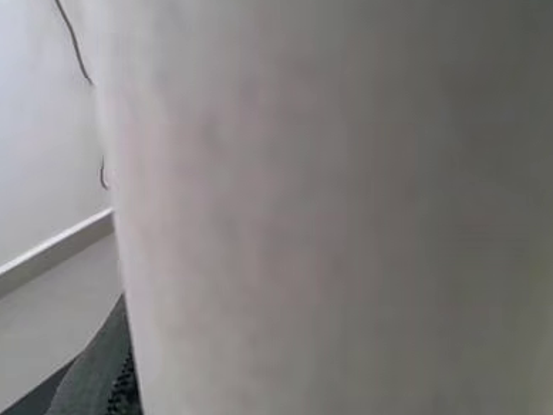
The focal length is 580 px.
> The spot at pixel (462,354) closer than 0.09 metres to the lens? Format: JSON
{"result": true}
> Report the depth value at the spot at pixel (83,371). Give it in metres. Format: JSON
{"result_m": 0.070}
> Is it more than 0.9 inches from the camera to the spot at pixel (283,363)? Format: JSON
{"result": true}
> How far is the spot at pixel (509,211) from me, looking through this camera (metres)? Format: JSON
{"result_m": 0.051}
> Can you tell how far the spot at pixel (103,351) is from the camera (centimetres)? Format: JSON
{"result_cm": 7.2}
